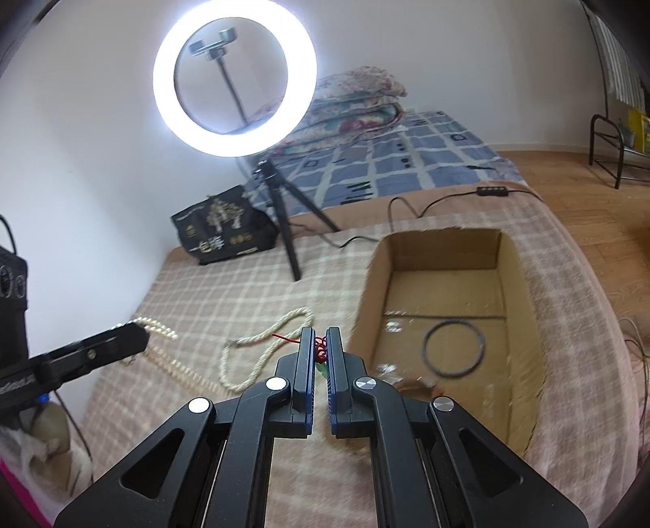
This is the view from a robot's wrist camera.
Of the checked bed cover near (x=252, y=293) and the long brown cardboard box near (x=524, y=301), the more remote from the camera is the checked bed cover.
From the lens, the spot at pixel (x=488, y=402) is about 171 mm away.
From the camera's viewpoint, the closer of the spot at pixel (x=357, y=102) and the spot at pixel (x=453, y=173) is the spot at pixel (x=453, y=173).
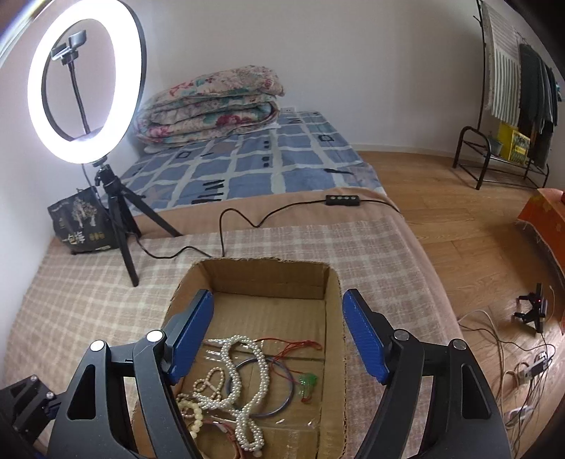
Of the blue patchwork sheet near (x=265, y=162) and the small green charm near (x=306, y=383), the more remote from the camera is the blue patchwork sheet.
From the lens, the spot at pixel (x=279, y=63) is about 1037 mm away.
From the camera's viewpoint, the closer of the spot at pixel (x=303, y=300) and the folded floral quilt near (x=212, y=106) is the spot at pixel (x=303, y=300).
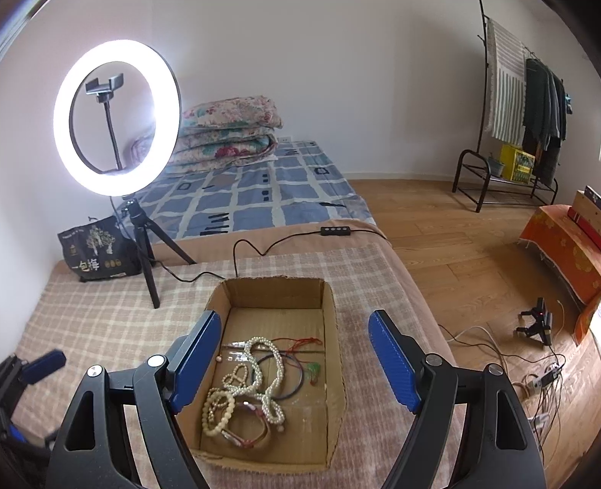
Of the watch near (x=246, y=436) and the shallow cardboard box near (x=328, y=303), the more remote from the camera is the shallow cardboard box.
From the lens, the spot at pixel (x=376, y=166) is about 1611 mm away.
From the camera's viewpoint, the closer of the spot at pixel (x=451, y=235) and the black bag near (x=100, y=249) is the black bag near (x=100, y=249).
